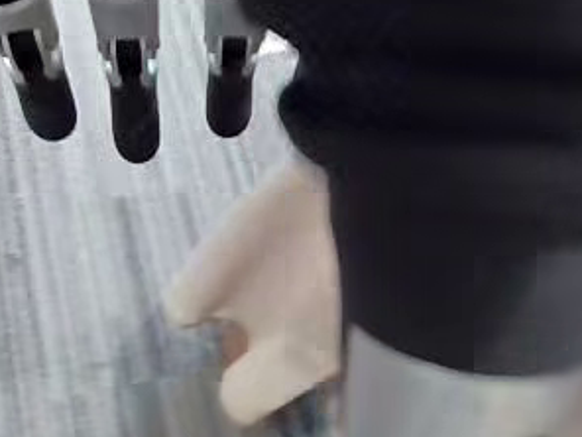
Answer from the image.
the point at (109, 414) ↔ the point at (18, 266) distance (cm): 18
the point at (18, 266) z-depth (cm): 60
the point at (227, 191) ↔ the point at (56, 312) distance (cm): 24
